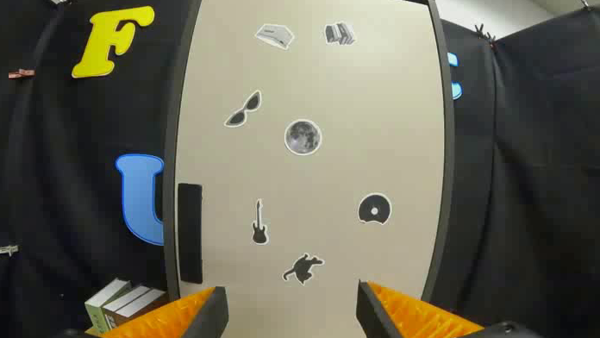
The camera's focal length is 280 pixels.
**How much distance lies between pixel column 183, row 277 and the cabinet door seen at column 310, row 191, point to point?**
0.202 metres

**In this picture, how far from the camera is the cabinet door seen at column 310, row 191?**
0.311 metres

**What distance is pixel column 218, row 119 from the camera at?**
0.302 metres

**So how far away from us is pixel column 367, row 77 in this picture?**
0.311 metres

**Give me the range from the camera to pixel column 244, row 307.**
0.304 metres

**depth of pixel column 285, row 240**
0.309 metres

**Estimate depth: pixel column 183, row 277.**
0.302 metres

